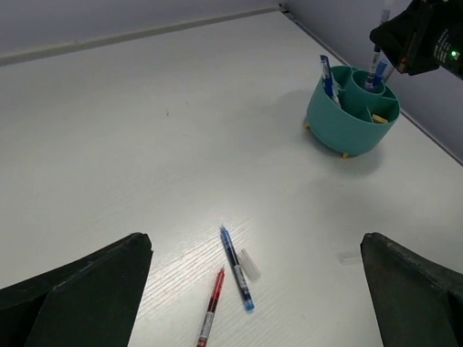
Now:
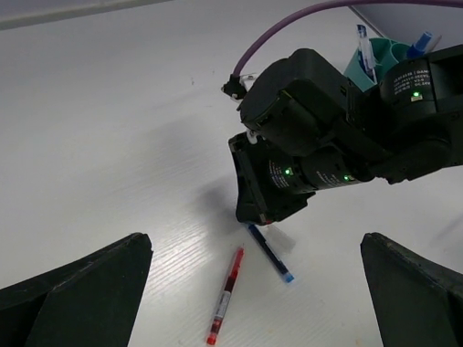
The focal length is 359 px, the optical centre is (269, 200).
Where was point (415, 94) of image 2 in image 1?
moved
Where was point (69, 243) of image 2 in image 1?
hidden
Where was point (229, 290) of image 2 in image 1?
[212, 311]
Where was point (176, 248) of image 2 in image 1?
[158, 273]
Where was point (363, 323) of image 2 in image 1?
[344, 334]
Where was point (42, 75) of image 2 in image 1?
[19, 113]
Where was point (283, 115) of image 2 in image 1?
moved
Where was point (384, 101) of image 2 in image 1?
moved
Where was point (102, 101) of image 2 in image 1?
[80, 135]
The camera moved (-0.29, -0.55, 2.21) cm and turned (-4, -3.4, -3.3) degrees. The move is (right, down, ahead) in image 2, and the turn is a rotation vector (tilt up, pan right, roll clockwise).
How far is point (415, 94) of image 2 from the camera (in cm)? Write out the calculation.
Match in image 1: it moved, so can't triangulate
Depth by eye: about 24.6 cm
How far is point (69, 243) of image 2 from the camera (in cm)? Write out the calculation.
Match in image 1: hidden, so can't triangulate
Depth by eye: about 38.4 cm
